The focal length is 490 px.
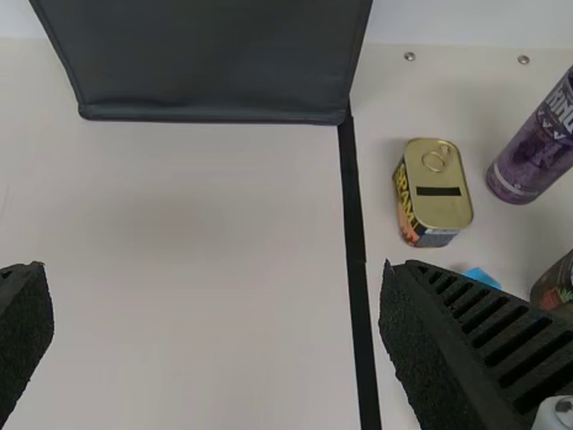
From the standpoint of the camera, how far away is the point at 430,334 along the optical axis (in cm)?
8.7

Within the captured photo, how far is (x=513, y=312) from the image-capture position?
89 millimetres

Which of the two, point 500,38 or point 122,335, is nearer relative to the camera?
point 122,335

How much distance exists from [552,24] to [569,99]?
259 millimetres

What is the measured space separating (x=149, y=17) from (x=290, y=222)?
23.0 cm

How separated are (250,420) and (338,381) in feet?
0.275

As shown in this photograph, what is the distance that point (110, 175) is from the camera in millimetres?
503

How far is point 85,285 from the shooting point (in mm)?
443

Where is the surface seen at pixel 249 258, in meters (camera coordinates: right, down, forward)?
(-0.037, 0.042, 0.471)

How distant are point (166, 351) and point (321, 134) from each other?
286 mm

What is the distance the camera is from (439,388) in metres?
0.083

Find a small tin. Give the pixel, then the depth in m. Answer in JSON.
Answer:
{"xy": [434, 192], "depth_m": 0.470}

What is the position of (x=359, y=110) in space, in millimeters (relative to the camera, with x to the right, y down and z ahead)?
(82, -120, 572)

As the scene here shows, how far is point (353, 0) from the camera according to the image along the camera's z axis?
426 millimetres

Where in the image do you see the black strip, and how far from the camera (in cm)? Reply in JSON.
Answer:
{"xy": [360, 308], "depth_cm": 45.7}

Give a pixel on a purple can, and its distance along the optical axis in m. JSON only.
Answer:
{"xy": [564, 128], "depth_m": 0.427}

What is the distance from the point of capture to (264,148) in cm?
53.5

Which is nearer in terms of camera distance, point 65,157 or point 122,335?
point 122,335

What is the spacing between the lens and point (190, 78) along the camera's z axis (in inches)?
19.43
